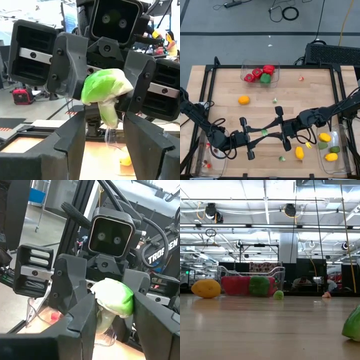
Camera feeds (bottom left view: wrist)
Range to the white stem @ (105,319)? I need it in mm. Digits only. 105
Give the depth of the spot at (149,208) relative to the camera. I need it in mm. Digits only. 4328
The spot at (14,298) is less than 1000 millimetres from camera, true? Reply YES or NO. NO
How far away does the spot at (106,308) sit from the point where this was shot? I need it in mm. Digits only. 93
closest to cam between the spot at (171,196) and the spot at (123,234)? spot at (123,234)
What's the camera depth reading for the spot at (39,241)? I need it in mm. Digits only. 3532
